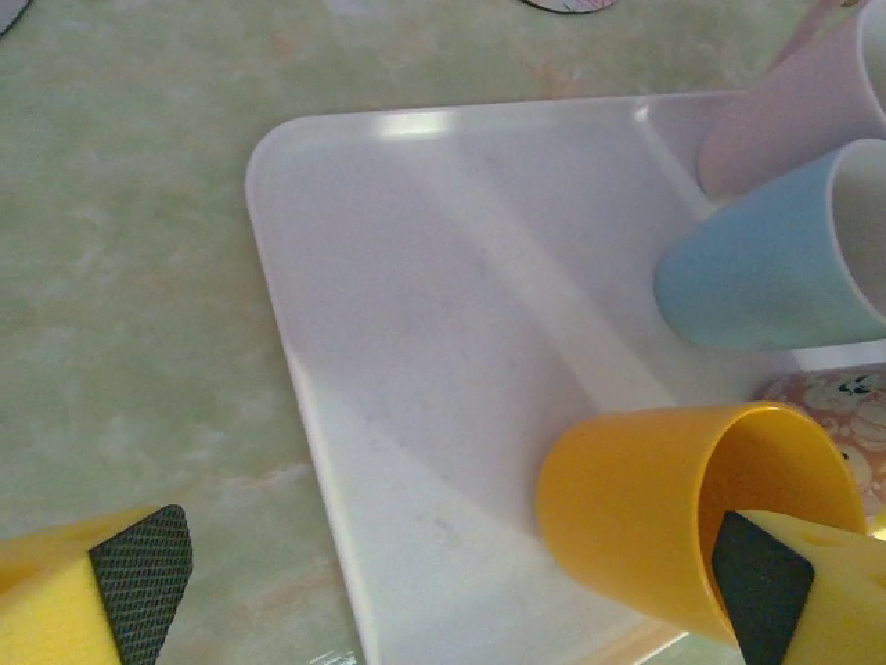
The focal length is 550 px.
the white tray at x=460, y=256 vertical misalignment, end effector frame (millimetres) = 22 down
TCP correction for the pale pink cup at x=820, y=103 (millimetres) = 168 to the right, 44 up
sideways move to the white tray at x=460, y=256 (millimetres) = 4 to the right
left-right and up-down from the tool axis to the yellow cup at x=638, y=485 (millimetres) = 65 to the right, 64 down
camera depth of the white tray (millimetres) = 257
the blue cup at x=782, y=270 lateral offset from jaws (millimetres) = 135 to the right
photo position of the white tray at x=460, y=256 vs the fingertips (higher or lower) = higher
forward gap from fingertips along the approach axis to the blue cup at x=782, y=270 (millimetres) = 139
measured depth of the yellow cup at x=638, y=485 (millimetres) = 186
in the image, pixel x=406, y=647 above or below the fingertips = below
